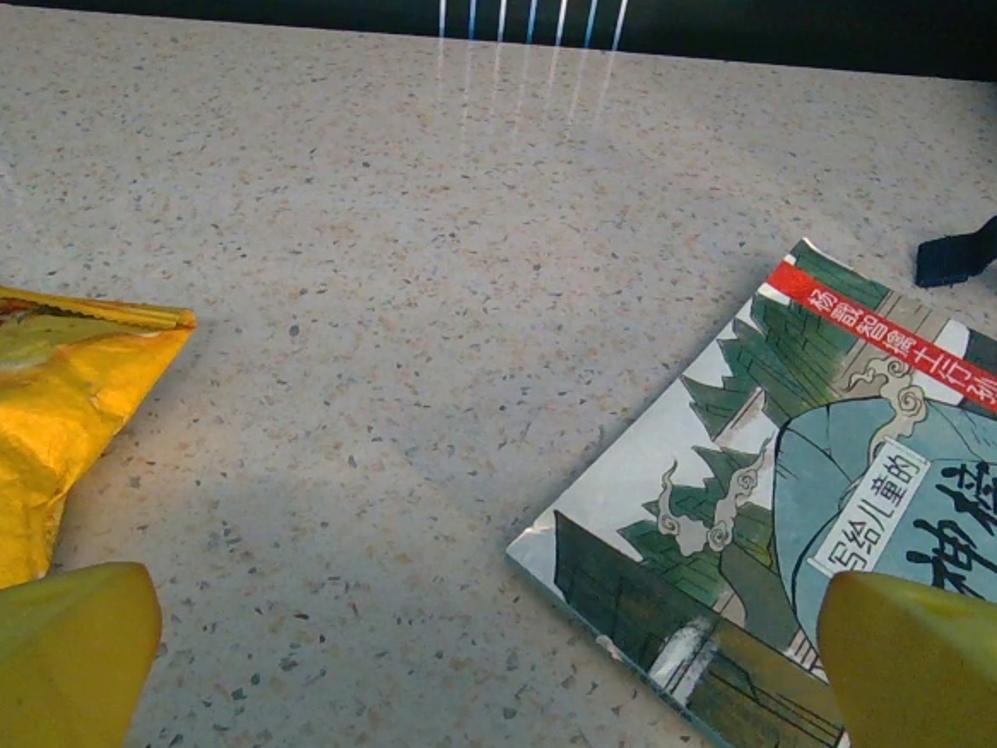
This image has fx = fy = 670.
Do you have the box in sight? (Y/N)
N

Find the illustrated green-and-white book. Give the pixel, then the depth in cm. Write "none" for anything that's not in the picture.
(x=785, y=534), 18.3 centimetres

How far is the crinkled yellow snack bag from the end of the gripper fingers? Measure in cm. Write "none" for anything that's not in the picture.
12.7 centimetres, roughly.

